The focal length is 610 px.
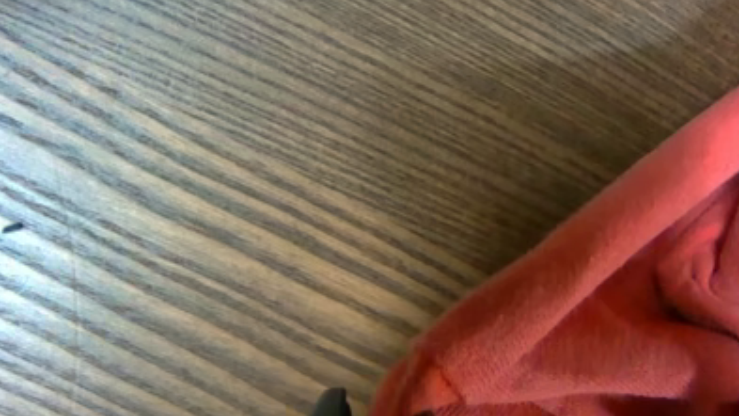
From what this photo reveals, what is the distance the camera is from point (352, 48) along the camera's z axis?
13.1cm

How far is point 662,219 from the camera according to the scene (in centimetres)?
13.3

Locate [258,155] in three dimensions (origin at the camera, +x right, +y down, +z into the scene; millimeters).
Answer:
(-25, -12, 136)

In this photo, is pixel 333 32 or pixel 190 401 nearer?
pixel 333 32

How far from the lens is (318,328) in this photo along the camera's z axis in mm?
149

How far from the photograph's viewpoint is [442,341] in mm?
127

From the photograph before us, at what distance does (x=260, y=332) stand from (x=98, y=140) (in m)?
0.057

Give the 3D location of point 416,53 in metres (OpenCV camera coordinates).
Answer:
(0.010, -0.034, 0.132)

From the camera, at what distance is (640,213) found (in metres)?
0.132

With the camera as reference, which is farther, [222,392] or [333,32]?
[222,392]

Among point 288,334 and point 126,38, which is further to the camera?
point 288,334

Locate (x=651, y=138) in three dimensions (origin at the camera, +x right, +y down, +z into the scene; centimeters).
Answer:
(6.7, -1.6, 14.3)

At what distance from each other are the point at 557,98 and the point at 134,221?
99mm

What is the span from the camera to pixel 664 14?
0.135m

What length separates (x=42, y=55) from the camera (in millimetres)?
126

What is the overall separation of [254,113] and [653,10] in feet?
0.300

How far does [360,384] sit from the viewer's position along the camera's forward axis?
0.154 meters

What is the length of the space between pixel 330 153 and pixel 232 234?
2.9cm

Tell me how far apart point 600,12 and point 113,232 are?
0.391 ft

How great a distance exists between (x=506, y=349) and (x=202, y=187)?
0.075 meters

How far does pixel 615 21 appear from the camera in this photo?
0.134m
